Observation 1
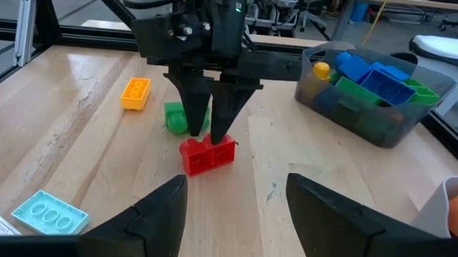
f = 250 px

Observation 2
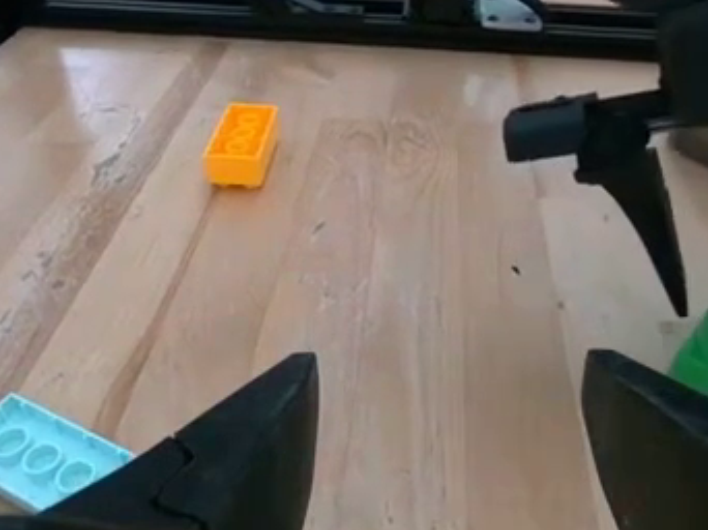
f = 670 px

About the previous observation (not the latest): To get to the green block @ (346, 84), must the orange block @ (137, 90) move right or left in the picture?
Right.

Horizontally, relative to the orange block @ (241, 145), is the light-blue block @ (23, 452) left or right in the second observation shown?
Left.

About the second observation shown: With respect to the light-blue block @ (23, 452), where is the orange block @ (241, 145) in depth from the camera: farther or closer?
Farther.

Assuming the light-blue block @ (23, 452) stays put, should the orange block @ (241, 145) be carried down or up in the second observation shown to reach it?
Down.

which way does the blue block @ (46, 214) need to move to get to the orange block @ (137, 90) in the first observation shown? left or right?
Right.

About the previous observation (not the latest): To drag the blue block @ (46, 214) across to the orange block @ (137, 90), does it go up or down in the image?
Up.

